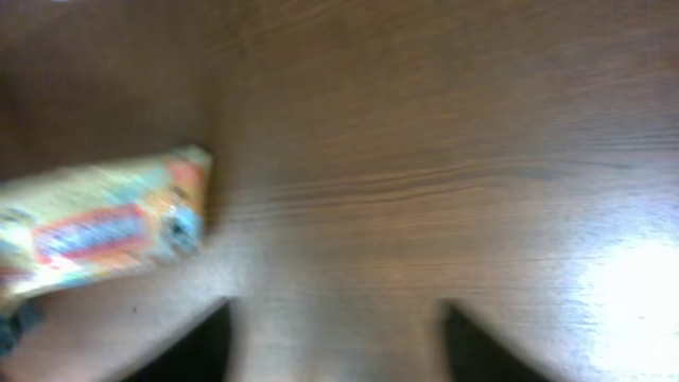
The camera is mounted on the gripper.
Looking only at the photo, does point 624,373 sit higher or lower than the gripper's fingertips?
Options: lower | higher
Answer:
lower
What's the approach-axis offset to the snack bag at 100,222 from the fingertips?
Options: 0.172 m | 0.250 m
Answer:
0.250 m
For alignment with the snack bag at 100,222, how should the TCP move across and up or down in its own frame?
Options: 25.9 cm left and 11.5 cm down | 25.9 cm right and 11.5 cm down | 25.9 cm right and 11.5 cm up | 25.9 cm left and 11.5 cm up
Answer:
25.9 cm left and 11.5 cm down
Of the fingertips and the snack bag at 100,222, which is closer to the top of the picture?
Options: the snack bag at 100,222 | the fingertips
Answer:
the snack bag at 100,222
